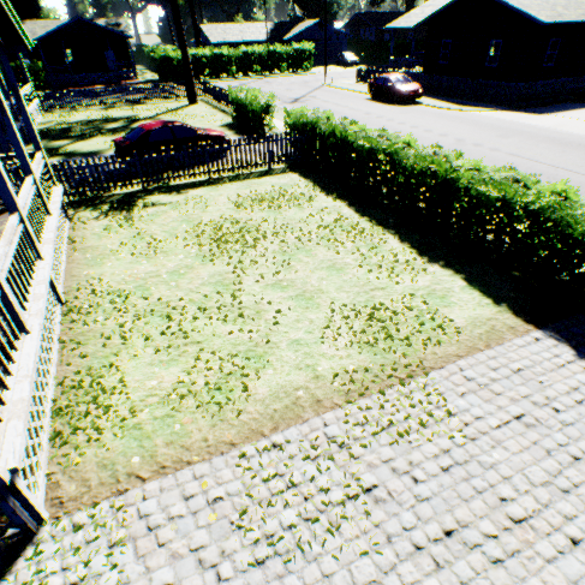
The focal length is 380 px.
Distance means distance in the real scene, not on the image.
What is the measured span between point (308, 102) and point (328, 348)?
93.0 feet

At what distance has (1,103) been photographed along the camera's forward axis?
818 centimetres

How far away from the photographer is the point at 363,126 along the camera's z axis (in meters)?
13.7

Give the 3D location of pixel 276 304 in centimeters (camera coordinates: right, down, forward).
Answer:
(-32, 26, 796)

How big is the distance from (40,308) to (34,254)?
1.77m

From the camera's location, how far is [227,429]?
543 cm

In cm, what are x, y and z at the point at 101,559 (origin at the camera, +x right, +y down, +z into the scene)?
(-207, 290, 409)

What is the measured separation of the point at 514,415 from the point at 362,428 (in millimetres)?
2220

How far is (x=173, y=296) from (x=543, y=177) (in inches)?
536

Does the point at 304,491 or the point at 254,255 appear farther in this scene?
the point at 254,255

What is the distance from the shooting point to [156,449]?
5.20m

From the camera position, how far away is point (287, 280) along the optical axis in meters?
8.73

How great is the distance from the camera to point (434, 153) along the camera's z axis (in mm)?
11016

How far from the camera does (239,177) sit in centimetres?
1514

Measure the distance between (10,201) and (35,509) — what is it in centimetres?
530

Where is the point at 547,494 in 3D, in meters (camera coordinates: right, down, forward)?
(3.04, 2.42, 4.48)

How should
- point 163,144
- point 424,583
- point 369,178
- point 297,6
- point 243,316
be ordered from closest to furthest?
point 424,583, point 243,316, point 369,178, point 163,144, point 297,6

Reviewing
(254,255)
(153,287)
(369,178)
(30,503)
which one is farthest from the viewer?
(369,178)

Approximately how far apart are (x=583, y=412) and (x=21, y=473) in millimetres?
7359

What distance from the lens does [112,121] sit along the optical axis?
86.6ft

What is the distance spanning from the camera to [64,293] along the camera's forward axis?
8.58 metres

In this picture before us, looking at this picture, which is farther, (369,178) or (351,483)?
(369,178)

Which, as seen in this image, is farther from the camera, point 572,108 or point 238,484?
point 572,108
